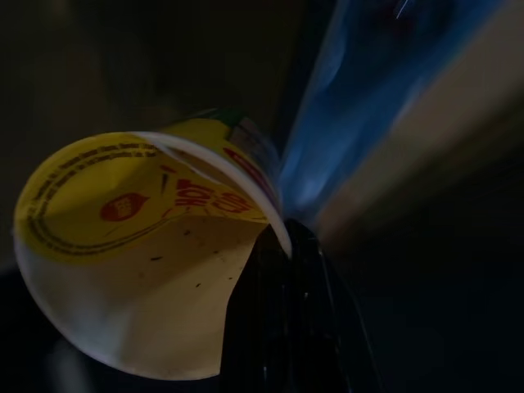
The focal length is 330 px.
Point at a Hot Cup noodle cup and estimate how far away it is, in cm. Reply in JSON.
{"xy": [139, 225], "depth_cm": 12.0}
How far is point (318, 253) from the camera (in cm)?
8.1
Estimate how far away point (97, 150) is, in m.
0.08
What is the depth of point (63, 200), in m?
0.09
